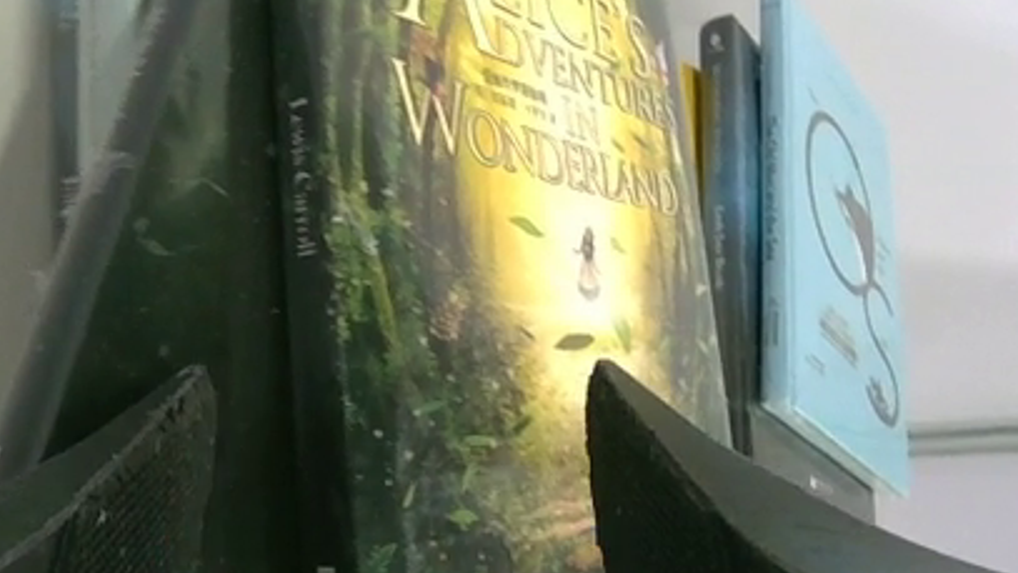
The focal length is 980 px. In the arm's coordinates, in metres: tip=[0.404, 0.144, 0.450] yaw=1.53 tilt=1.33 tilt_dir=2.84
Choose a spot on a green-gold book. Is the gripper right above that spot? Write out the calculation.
Green-gold book: pixel (493, 226)
Spot straight below the gripper: (330, 384)
Offset right in the picture: about 0.039 m
Offset up in the picture: about 0.038 m
Picture right, in the arm's axes = (cos(yaw), sin(yaw)) = (cos(1.53), sin(1.53)) = (0.041, 0.999)
Picture up, in the arm's axes = (-sin(yaw), cos(yaw)) = (-0.999, 0.041)
Move = offset right * picture right + offset up * picture up = 0.039 * (0.041, 0.999) + 0.038 * (-0.999, 0.041) = (-0.036, 0.041) m
New position = tip + move = (0.404, 0.144) + (-0.036, 0.041) = (0.368, 0.185) m
Length of the move = sqrt((-0.036)^2 + 0.041^2) = 0.055 m
Lined up (within 0.02 m)? 0.055 >= 0.02, so no
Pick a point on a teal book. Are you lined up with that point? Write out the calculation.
Teal book: pixel (831, 301)
Spot straight below the gripper: (330, 384)
Offset right in the picture: about 0.325 m
Offset up in the picture: about 0.088 m
Picture right, in the arm's axes = (cos(yaw), sin(yaw)) = (cos(1.53), sin(1.53)) = (0.041, 0.999)
Picture up, in the arm's axes = (-sin(yaw), cos(yaw)) = (-0.999, 0.041)
Move = offset right * picture right + offset up * picture up = 0.325 * (0.041, 0.999) + 0.088 * (-0.999, 0.041) = (-0.075, 0.328) m
New position = tip + move = (0.404, 0.144) + (-0.075, 0.328) = (0.329, 0.472) m
Length of the move = sqrt((-0.075)^2 + 0.328^2) = 0.336 m
Lined up (within 0.02 m)? 0.336 >= 0.02, so no
